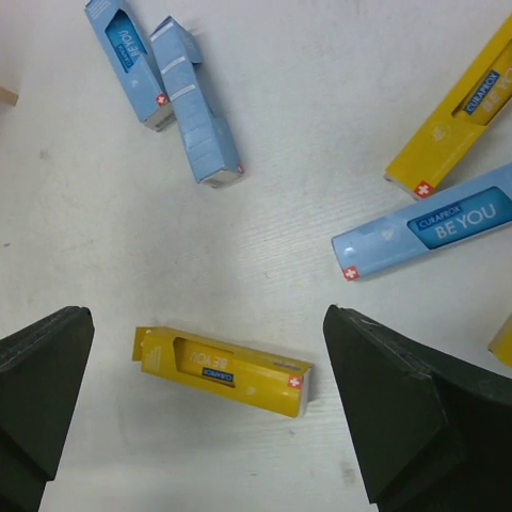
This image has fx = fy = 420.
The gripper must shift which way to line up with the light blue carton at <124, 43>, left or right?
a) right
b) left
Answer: b) left
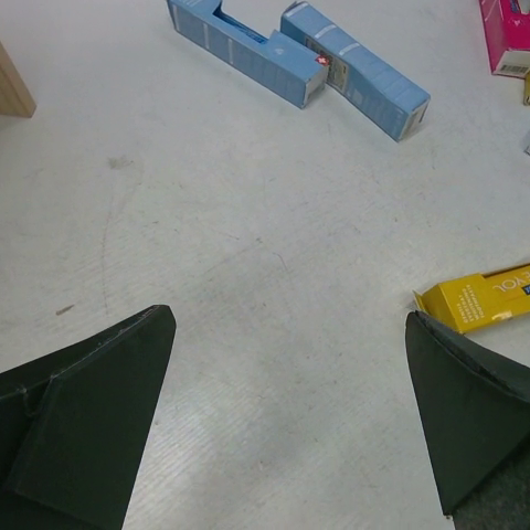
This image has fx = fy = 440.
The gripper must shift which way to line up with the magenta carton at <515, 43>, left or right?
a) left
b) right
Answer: b) right
